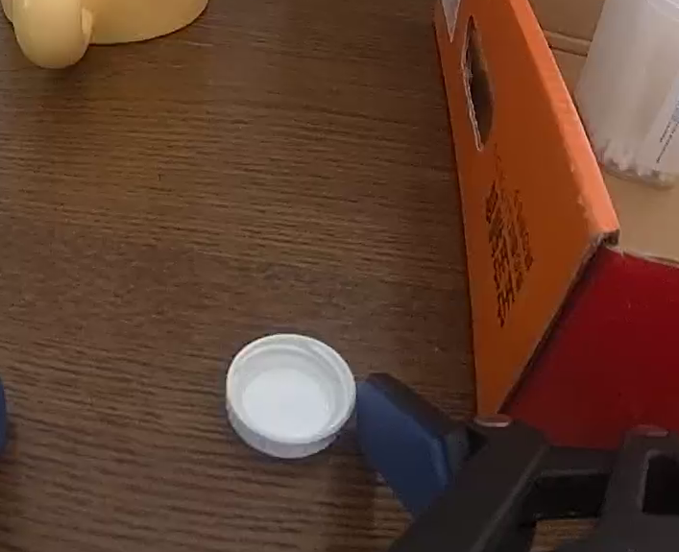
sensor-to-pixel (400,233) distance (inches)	8.8
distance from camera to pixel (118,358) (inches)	6.8
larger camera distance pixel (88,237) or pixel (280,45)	pixel (280,45)
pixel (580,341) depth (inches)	5.4
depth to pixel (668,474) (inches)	3.7
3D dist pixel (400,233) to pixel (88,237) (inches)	3.7
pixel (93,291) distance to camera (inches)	7.3
